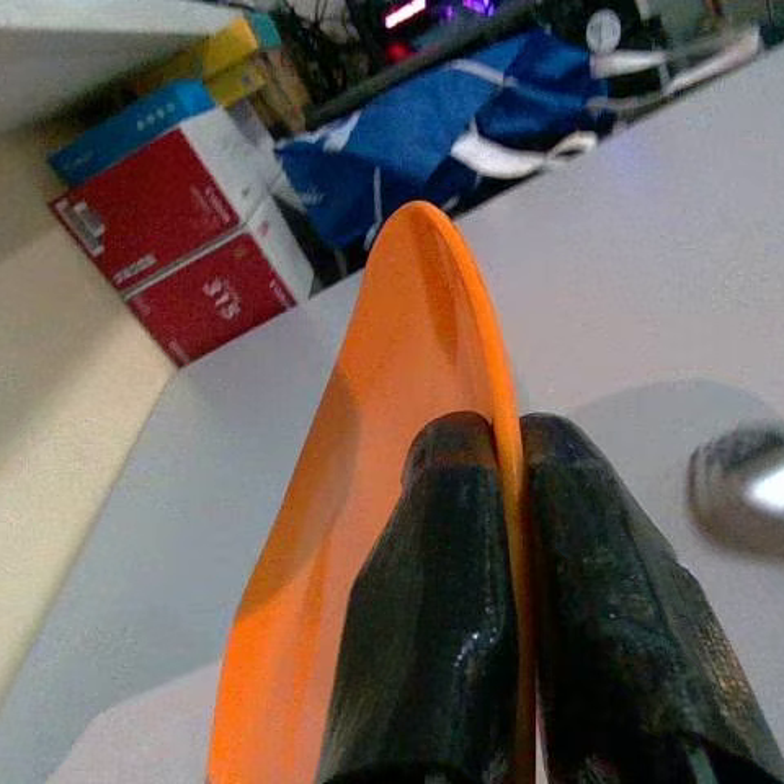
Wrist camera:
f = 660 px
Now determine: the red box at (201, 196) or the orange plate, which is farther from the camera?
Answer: the red box
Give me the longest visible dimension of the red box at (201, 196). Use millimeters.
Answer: 223 millimetres
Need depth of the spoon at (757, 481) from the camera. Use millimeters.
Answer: 225 millimetres
